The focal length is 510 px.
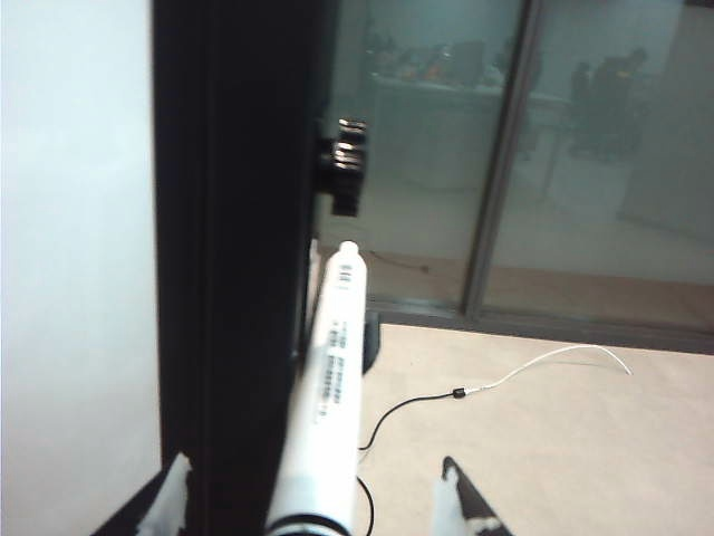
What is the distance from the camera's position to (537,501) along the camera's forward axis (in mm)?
1188

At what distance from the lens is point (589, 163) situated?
153.8 centimetres

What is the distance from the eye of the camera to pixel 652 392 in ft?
5.21

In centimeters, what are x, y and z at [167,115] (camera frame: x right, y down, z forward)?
(-4.0, -3.1, 10.4)

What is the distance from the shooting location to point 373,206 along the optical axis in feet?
5.38

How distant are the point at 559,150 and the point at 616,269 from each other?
0.46 m

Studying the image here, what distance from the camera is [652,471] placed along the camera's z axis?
1.30 m

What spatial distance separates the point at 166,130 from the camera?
0.348 ft

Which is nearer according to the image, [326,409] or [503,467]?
[326,409]

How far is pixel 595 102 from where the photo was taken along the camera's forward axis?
1462mm

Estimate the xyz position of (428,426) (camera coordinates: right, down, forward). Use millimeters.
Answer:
(177, 432, 1375)

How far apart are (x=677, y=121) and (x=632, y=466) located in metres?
0.97

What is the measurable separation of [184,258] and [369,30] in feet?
4.78

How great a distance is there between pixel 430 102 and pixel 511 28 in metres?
0.29

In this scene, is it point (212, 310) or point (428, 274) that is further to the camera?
point (428, 274)

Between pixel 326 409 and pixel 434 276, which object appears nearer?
pixel 326 409

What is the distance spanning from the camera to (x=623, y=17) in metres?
1.37

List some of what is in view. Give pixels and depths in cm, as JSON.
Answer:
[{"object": "white marker pen", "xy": [325, 385], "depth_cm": 11.1}, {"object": "black post", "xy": [235, 257], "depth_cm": 10.9}]
